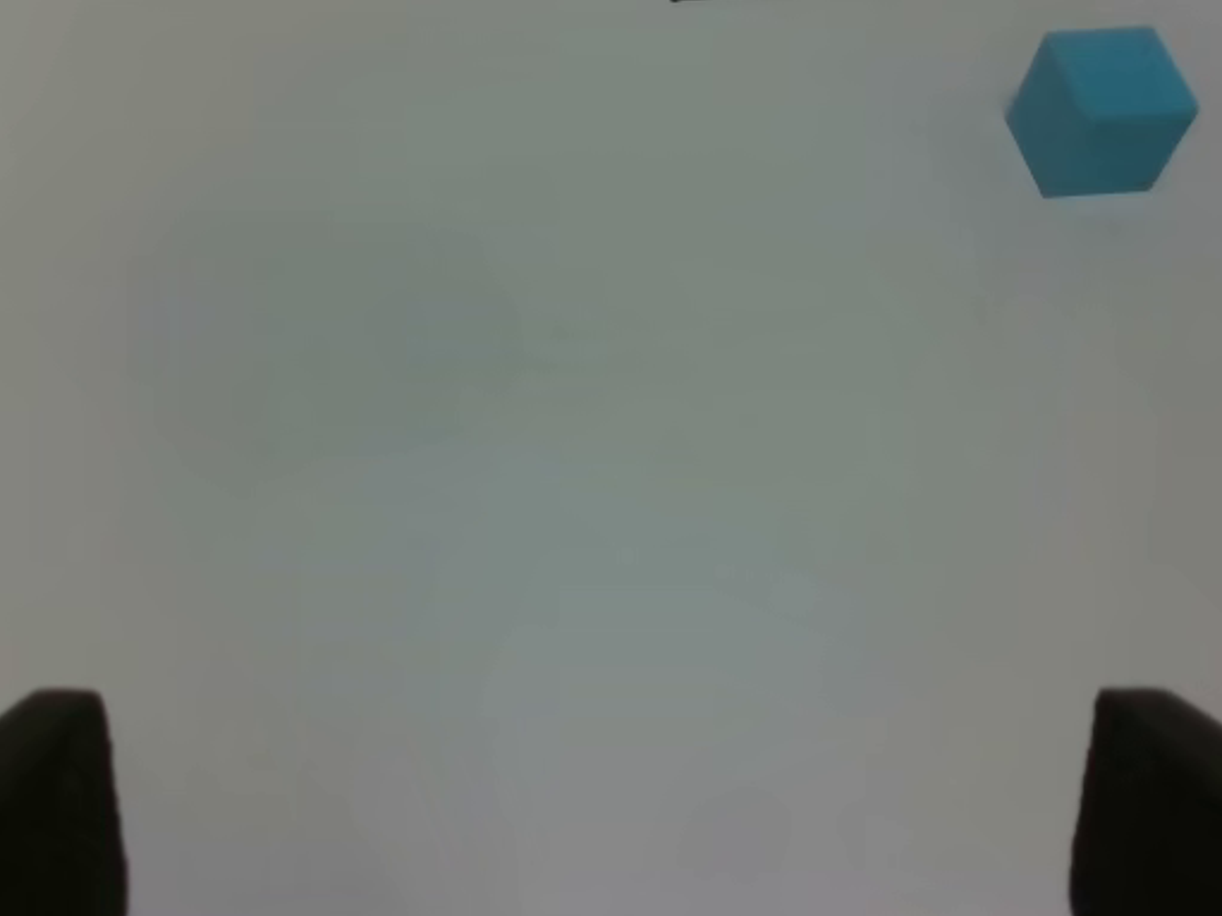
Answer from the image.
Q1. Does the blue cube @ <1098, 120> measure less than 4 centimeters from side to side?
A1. nope

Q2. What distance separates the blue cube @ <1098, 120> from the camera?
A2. approx. 0.452 meters

